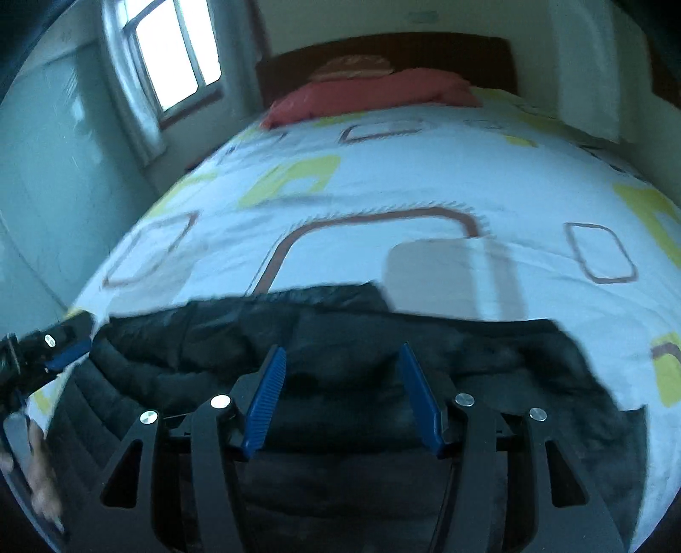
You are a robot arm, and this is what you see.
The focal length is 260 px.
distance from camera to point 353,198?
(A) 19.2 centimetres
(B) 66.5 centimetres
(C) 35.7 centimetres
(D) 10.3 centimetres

(C) 35.7 centimetres

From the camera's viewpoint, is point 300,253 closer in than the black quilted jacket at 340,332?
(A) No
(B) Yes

(A) No

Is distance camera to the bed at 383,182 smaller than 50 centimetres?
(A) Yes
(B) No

(A) Yes

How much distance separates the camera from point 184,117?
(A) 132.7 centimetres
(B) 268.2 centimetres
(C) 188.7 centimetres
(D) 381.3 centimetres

(A) 132.7 centimetres

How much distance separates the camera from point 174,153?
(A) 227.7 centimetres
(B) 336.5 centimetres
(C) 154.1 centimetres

(C) 154.1 centimetres

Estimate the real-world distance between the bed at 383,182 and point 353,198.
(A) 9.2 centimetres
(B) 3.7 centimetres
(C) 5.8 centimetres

(C) 5.8 centimetres

